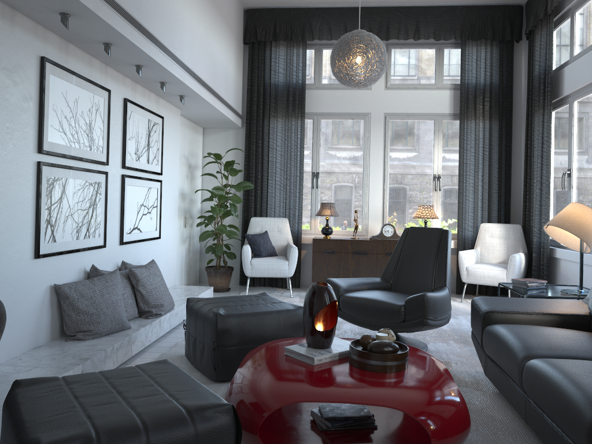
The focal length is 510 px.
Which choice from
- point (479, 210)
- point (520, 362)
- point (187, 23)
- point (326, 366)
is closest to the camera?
point (326, 366)

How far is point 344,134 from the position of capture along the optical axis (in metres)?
6.11

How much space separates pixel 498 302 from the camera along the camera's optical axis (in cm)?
296

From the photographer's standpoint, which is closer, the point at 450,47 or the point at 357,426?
the point at 357,426

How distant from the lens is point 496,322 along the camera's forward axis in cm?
280

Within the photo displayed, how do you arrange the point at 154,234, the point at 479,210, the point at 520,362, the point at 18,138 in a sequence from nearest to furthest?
1. the point at 520,362
2. the point at 18,138
3. the point at 154,234
4. the point at 479,210

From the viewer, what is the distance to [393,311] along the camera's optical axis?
125 inches

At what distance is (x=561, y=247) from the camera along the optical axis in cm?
503

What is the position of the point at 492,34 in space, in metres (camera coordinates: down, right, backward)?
(-1.89, 2.22, -5.79)

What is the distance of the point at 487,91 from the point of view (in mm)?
5808

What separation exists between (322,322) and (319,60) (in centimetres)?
441

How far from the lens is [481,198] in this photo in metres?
5.84

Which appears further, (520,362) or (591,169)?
(591,169)

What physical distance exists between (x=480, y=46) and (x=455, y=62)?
0.31 m

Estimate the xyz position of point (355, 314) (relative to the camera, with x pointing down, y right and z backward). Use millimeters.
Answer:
(750, 396, -3391)

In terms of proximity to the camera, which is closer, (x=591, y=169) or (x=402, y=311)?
(x=402, y=311)

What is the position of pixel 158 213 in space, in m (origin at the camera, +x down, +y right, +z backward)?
(0.10, -1.21, -4.49)

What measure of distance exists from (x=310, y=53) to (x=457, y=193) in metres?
2.41

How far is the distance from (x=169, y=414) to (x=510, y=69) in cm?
563

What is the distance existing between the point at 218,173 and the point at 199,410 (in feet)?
14.8

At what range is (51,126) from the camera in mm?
2837

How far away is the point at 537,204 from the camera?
5.17 m

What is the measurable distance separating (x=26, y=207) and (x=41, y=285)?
456 mm
